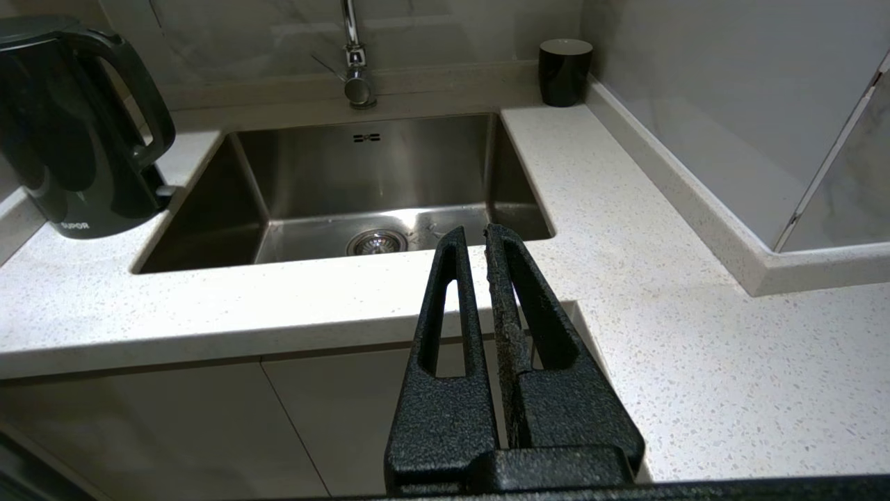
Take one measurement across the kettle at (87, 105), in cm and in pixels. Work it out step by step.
True span ≈ 23.4 cm
Endpoints: (87, 28), (87, 238)
Span in pixels = 238 − 28 = 210 px
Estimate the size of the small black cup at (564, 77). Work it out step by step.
True span ≈ 10.6 cm
Endpoints: (563, 106), (566, 39)
Span in pixels = √((566 − 563)² + (106 − 39)²) = 67 px
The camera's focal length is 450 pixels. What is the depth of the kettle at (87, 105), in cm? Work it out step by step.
Depth = focal length × true span ÷ span in pixels = 450 × 23.4 ÷ 210 = 50.1 cm
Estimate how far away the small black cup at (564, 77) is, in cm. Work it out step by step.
Depth = focal length × true span ÷ span in pixels = 450 × 10.6 ÷ 67 = 71.2 cm
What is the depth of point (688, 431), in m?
0.332
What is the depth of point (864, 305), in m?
0.413
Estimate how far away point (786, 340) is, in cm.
38.9
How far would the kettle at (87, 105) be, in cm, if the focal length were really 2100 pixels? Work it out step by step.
Depth = focal length × true span ÷ span in pixels = 2100 × 23.4 ÷ 210 = 234.0 cm
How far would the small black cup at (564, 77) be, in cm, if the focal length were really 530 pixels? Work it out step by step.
Depth = focal length × true span ÷ span in pixels = 530 × 10.6 ÷ 67 = 83.9 cm
